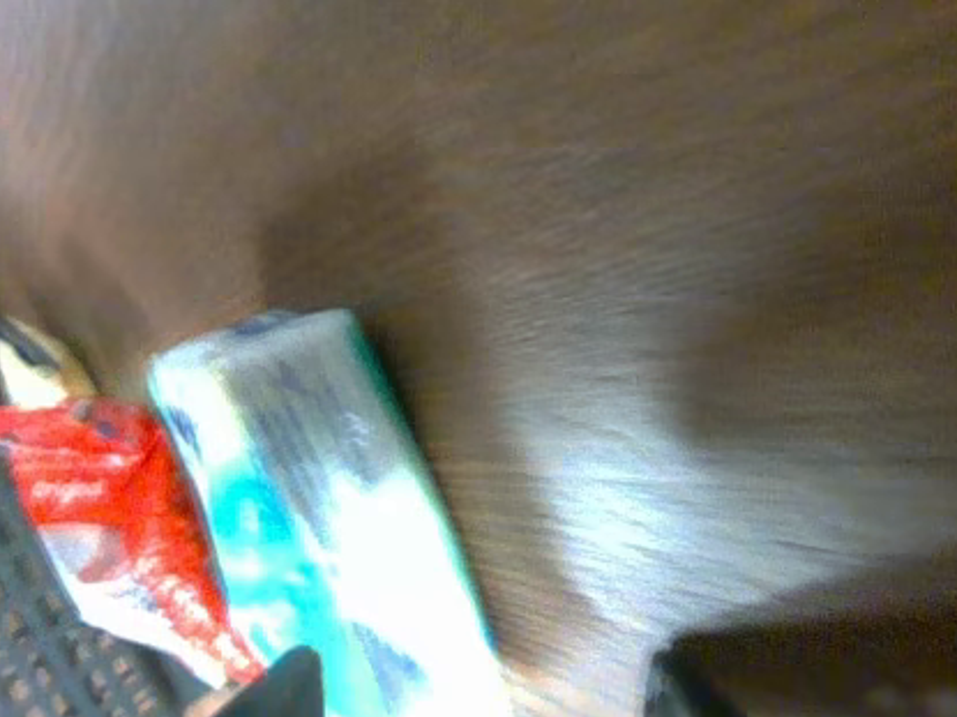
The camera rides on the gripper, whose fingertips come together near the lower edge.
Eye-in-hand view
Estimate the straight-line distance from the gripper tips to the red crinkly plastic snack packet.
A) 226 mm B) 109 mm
A

